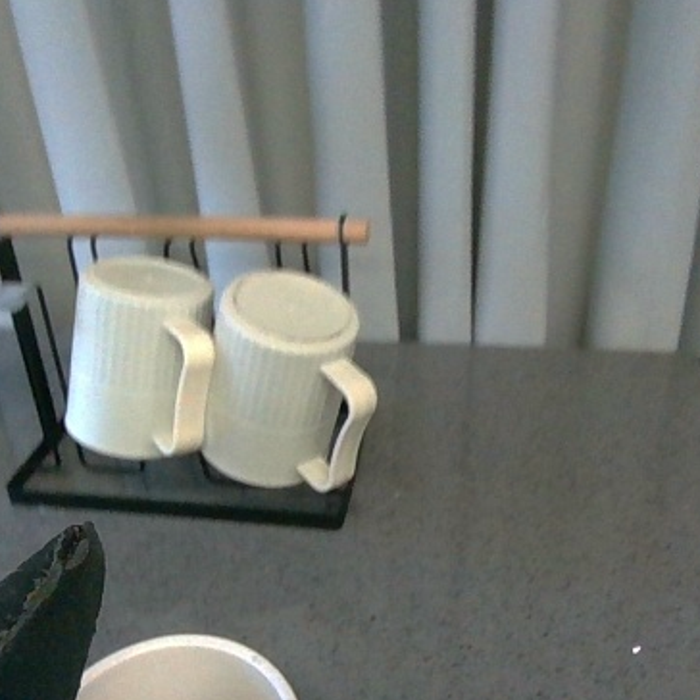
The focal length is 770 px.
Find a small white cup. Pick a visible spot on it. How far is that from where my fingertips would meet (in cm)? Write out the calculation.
Where the fingertips would meet: pixel (386, 539), depth: about 10.0 cm
Small white cup: pixel (143, 347), depth: about 41.6 cm
Ahead = object depth - fingertip depth = 41.6 - 10.0 = 31.6 cm
Right of the fingertips: about -10.7 cm
Down from the fingertips: about -3.3 cm
Total distance = sqrt(ahead^2 + right^2 + down^2) = sqrt(31.6^2 + (-10.7)^2 + (-3.3)^2) = 33.5 cm
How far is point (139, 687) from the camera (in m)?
0.303
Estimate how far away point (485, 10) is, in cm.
56.5
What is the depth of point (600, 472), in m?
0.515
